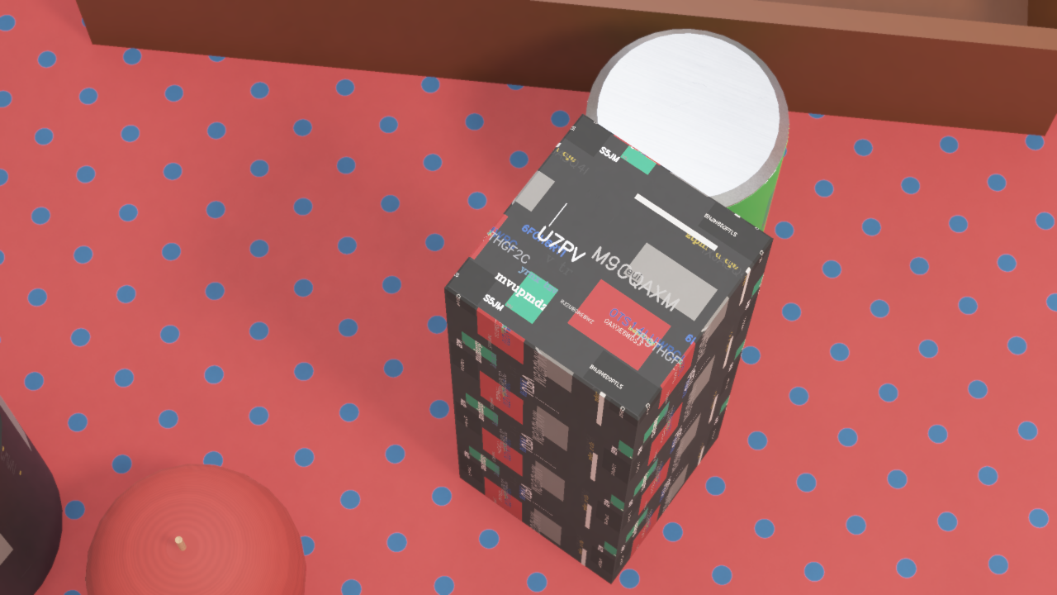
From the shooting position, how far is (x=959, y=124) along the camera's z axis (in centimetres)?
93.4

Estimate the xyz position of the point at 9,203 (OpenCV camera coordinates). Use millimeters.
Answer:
(-212, -38, 923)

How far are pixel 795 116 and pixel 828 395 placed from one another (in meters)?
0.123

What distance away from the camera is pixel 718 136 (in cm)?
81.4

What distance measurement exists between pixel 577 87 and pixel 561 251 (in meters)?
0.256

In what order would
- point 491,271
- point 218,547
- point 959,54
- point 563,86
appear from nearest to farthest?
point 491,271 → point 218,547 → point 959,54 → point 563,86

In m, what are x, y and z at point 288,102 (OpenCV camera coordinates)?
(-0.100, -0.081, 0.940)

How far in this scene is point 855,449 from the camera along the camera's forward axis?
88.7cm

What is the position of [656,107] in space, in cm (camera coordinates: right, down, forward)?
(4.7, -6.9, 81.8)

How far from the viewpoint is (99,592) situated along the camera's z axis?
0.806m

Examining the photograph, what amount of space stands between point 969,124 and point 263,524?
34.0 cm

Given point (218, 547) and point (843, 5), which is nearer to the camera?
point (218, 547)

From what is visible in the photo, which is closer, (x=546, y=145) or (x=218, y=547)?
(x=218, y=547)

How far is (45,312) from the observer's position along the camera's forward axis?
90.6cm

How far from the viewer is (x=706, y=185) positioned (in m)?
0.807

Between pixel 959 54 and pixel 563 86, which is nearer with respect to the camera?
pixel 959 54

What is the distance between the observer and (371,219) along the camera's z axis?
36.27 inches

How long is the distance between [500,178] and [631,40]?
0.081m

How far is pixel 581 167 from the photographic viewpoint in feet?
2.310

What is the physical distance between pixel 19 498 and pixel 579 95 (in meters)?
0.292

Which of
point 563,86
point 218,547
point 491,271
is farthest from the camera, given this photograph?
point 563,86

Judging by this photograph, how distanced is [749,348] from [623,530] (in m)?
0.132

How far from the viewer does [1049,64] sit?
0.878m
